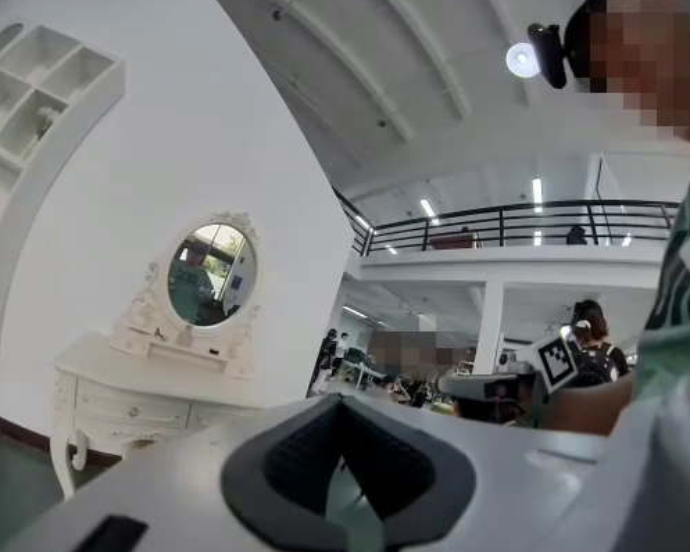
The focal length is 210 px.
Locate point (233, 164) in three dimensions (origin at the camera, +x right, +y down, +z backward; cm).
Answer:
(-68.3, -71.0, -114.3)

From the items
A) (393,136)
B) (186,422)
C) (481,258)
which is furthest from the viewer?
(393,136)

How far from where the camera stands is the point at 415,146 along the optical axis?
485.6cm

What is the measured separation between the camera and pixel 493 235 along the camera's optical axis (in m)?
3.24

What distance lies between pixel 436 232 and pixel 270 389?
3958 millimetres

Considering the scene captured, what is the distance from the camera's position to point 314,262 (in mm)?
1622

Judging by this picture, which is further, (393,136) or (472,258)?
(393,136)

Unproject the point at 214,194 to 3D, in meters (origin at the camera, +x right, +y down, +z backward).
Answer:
(-0.746, -0.482, -1.060)

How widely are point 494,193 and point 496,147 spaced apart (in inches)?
50.60

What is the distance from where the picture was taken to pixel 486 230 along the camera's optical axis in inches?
129.44

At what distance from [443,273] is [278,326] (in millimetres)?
2756

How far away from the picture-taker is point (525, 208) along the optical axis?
2932 mm

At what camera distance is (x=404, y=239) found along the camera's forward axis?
13.593ft

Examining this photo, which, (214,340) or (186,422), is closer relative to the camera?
(186,422)

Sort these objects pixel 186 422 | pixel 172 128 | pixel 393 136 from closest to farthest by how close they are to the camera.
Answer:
pixel 186 422 < pixel 172 128 < pixel 393 136

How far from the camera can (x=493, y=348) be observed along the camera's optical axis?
2.31m

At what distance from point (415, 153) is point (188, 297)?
5696 mm

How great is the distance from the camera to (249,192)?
1.22 meters

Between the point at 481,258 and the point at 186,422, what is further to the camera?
the point at 481,258

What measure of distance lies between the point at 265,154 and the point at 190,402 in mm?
1505

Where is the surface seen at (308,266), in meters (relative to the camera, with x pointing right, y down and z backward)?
(-0.273, -0.071, -1.579)

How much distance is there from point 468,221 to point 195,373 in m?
4.48

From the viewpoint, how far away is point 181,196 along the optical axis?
0.93 m
